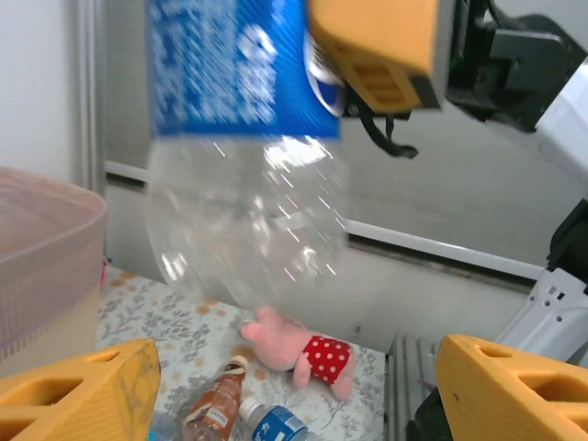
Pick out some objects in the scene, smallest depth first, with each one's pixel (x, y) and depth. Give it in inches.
- water bottle: [247, 170]; 3.5 in
- water bottle: [266, 424]; 18.0 in
- pink plastic basket: [51, 232]; 18.1 in
- pink plush pig: [280, 344]; 23.2 in

